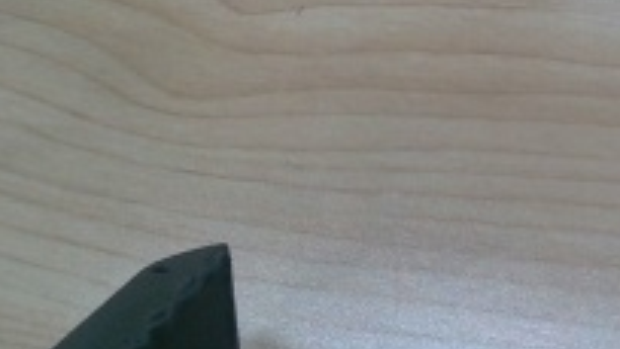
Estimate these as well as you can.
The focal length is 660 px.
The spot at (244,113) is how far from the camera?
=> 137 mm
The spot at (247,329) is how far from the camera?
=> 112 mm
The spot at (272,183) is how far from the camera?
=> 127 mm
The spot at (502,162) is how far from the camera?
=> 121 mm
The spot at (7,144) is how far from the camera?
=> 142 mm
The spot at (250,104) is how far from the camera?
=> 138 mm
